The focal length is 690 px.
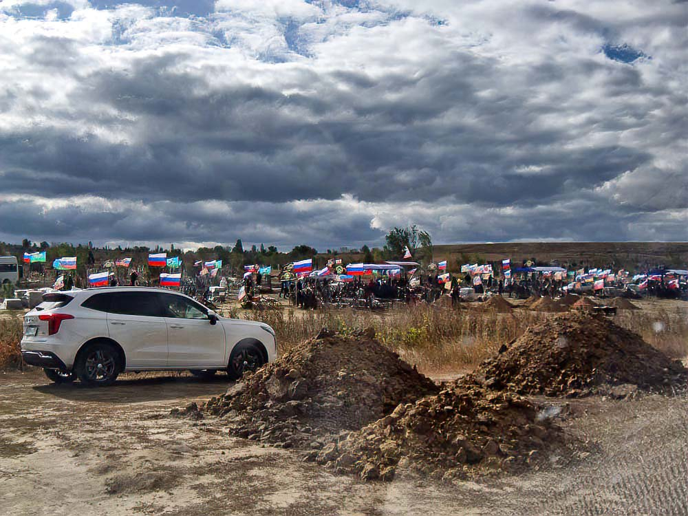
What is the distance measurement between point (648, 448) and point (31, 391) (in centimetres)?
876

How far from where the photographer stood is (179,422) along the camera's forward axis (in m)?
7.87

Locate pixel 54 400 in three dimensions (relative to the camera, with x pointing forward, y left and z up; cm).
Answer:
(966, 402, -197)

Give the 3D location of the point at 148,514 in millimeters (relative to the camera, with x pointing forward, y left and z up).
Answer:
(4859, 1364, -1797)

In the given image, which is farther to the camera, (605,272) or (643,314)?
(605,272)

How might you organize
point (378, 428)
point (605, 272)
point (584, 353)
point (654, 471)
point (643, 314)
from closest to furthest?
point (654, 471)
point (378, 428)
point (584, 353)
point (643, 314)
point (605, 272)

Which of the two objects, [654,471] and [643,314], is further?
[643,314]

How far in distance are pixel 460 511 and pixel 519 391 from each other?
4628 millimetres

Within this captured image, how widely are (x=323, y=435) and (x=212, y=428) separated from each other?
1.32m

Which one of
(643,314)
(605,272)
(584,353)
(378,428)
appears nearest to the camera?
(378,428)

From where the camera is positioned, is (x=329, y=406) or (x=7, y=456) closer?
(x=7, y=456)

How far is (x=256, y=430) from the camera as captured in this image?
24.2 feet

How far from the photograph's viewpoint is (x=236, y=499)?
5.21 meters

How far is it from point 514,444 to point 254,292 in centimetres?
3663

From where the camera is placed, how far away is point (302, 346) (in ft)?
28.8

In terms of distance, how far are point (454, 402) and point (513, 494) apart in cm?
147

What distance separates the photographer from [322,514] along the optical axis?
493cm

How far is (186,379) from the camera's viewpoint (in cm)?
1255

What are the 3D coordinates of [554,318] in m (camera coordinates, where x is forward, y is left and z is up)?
(10.65, -3.22, -0.92)

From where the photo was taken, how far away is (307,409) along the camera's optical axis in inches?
299

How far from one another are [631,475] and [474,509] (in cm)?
145

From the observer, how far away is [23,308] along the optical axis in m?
33.0

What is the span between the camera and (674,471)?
5.50 metres
